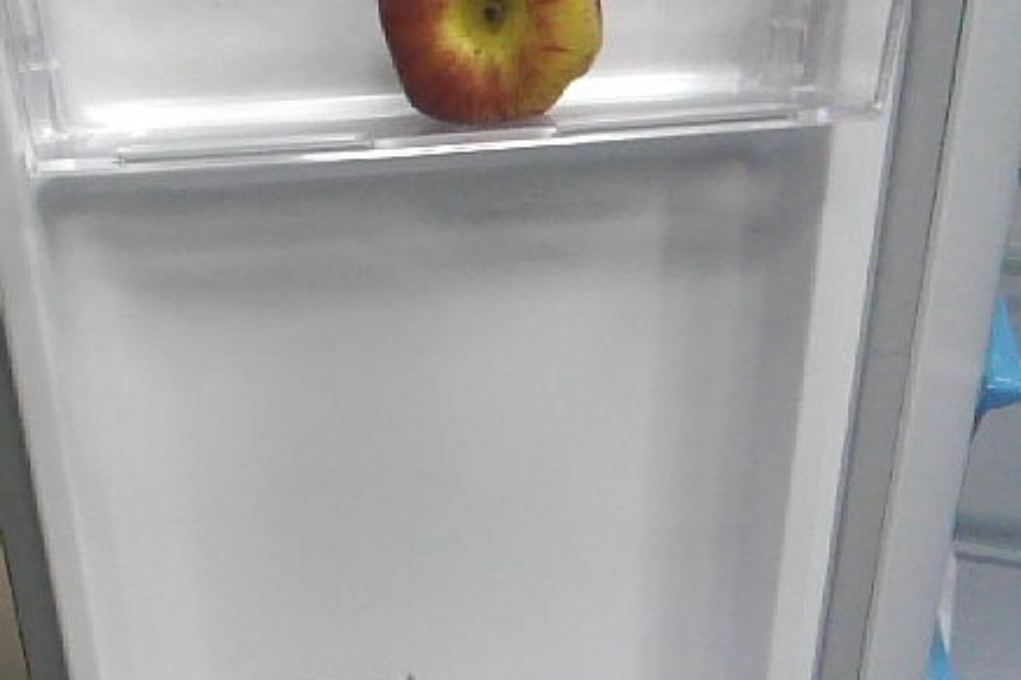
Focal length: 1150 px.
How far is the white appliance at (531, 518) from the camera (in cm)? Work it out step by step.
Physical size ≈ 40.4 cm
Edges: (1, 518), (952, 518)
Size in pixels = 952 - 1 = 951 px
Distance = focal length · physical size / size in pixels = 1150 · 40.4 / 951 = 48.9 cm
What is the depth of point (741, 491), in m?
0.505
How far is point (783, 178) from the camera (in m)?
0.431
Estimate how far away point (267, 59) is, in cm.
40.2
